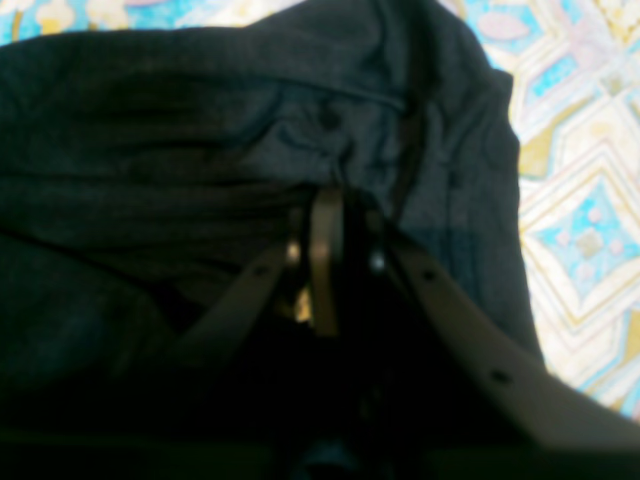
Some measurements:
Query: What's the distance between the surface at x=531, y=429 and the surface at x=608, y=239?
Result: 10.8 cm
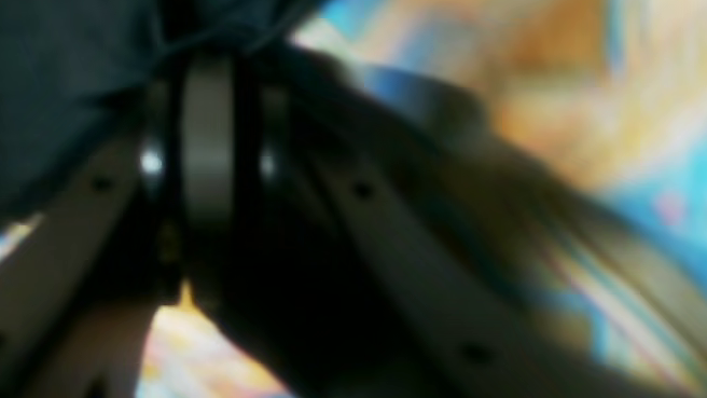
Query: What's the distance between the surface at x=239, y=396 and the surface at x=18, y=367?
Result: 11.5 cm
